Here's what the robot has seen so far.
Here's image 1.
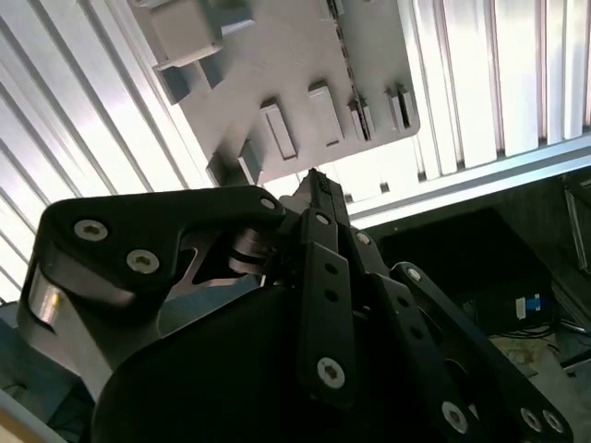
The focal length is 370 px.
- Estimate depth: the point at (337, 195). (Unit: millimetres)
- Roughly 159 millimetres from the viewpoint.
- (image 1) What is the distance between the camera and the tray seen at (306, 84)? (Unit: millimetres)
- Close to 328 millimetres.
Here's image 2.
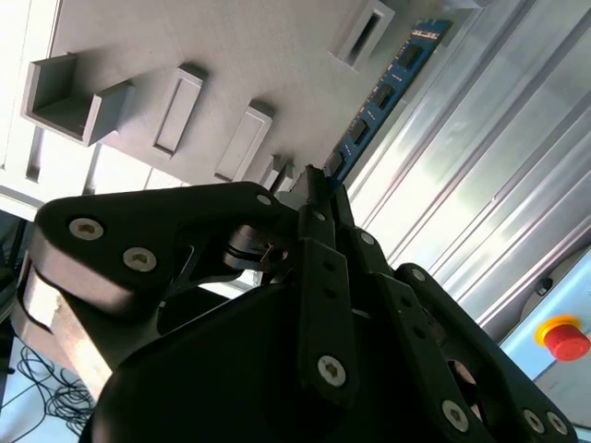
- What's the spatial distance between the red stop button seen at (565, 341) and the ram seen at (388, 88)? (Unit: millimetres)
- About 263 millimetres apart.
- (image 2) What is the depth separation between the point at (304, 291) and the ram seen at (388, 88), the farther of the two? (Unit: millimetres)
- Just about 67 millimetres.
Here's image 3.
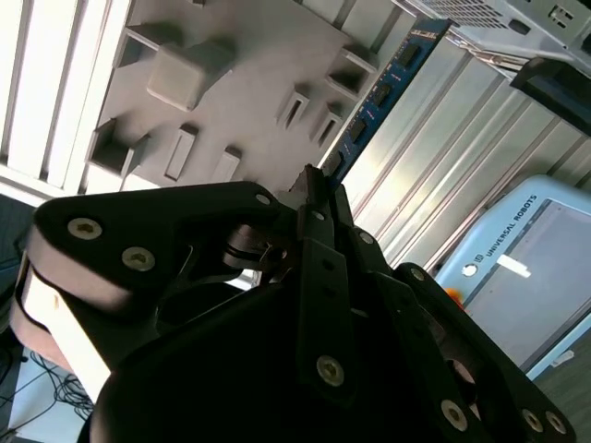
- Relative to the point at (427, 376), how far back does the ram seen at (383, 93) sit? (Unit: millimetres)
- My estimate is 77 millimetres.
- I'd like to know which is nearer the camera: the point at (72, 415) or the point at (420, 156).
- Pretty sure it's the point at (420, 156).
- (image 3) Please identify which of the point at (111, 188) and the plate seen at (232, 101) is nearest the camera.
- Going with the plate seen at (232, 101).
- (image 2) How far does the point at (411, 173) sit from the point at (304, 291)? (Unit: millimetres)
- 208 millimetres
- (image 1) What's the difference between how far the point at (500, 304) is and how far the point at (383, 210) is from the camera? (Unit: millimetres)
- About 693 millimetres.
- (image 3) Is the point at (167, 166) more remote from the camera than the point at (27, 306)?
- Yep.
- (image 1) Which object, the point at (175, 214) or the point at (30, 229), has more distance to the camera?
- Looks like the point at (30, 229).
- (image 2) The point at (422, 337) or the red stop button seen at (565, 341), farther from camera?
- The red stop button seen at (565, 341) is more distant.
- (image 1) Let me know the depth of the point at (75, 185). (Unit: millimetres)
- 396 millimetres or so.
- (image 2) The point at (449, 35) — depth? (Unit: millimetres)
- Roughly 219 millimetres from the viewpoint.
